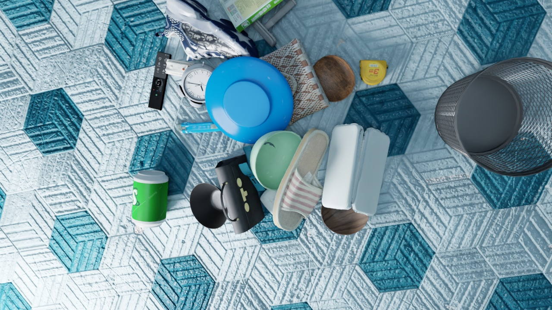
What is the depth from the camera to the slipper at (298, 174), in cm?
96.4
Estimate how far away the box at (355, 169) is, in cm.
96.3
